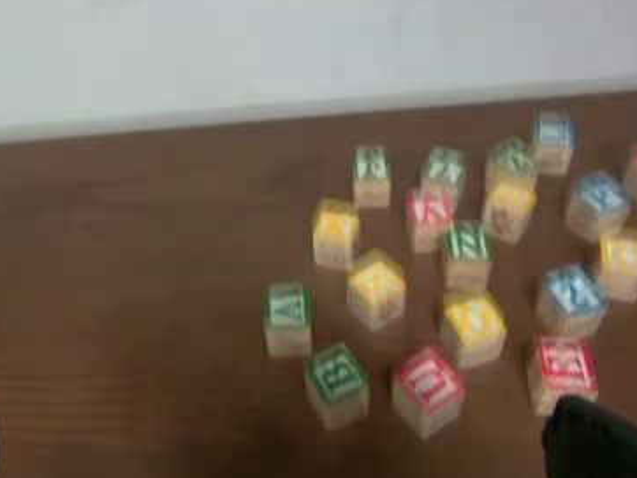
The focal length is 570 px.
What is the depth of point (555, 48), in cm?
54.7
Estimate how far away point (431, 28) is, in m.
0.536
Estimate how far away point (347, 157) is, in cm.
54.2
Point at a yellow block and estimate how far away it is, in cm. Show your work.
Location: (474, 313)
Edge pixels: (452, 322), (502, 317)
Apparent size = √((502 − 452)² + (322 − 317)²) = 50 px
Actual size ≈ 3.2 cm
Distance from the camera = focal length × actual size / apparent size = 570 × 3.2 / 50 = 36.5 cm
